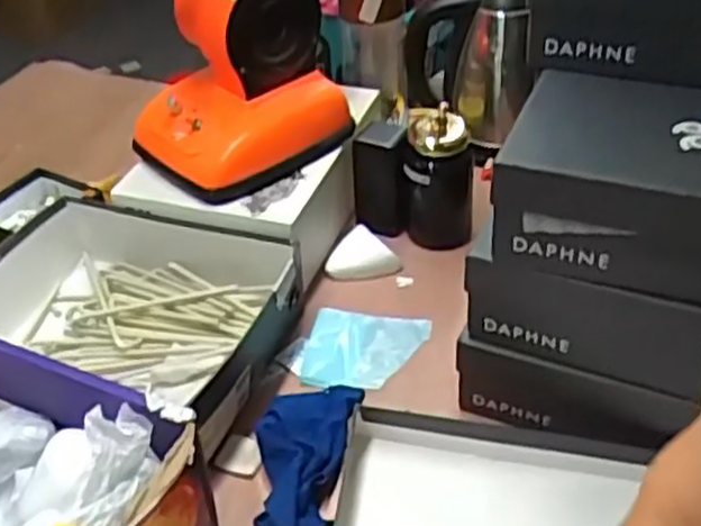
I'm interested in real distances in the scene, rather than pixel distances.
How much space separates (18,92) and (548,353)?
83.0 centimetres

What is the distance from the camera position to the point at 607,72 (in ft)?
2.370

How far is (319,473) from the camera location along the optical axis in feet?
2.444

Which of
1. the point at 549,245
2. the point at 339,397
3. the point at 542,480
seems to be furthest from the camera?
the point at 339,397

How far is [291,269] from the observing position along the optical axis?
2.843 ft

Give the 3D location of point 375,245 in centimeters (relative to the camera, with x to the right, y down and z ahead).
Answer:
(2.9, -2.0, 99.1)

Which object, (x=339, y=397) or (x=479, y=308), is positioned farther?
(x=339, y=397)

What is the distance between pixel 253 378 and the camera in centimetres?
85.7

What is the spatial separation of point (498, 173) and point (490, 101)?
1.735 ft

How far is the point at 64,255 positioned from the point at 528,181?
22.56 inches

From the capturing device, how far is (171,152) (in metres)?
0.929

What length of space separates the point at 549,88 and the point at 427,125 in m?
0.264

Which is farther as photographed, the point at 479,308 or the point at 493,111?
the point at 493,111

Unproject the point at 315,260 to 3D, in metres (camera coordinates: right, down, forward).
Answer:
(-0.040, -0.003, 0.976)

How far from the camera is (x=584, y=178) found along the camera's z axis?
62.6cm

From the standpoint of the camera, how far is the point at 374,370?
86.7 centimetres

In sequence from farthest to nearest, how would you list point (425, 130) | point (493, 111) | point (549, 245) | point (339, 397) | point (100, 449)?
point (493, 111), point (425, 130), point (339, 397), point (549, 245), point (100, 449)

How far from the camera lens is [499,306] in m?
0.726

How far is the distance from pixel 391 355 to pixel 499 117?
1.437 ft

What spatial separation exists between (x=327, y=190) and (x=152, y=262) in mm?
215

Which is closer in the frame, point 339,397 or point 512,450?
point 512,450

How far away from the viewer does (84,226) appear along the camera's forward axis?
3.132 ft

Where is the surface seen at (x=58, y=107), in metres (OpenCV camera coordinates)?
(-0.405, -0.217, 1.174)
